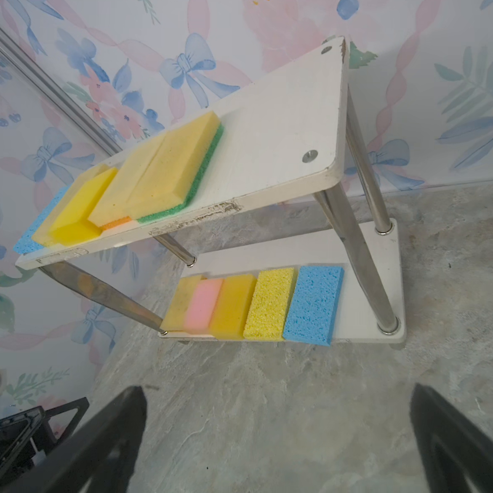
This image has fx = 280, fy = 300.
Always grabbing the leftmost remaining item in view, which of the blue sponge at x=312, y=313 or the pink sponge at x=205, y=295 gets picked second?
the blue sponge
Would a robot that believes the pink sponge at x=205, y=295 is further right than the blue sponge at x=312, y=313 in this view be mistaken?
yes
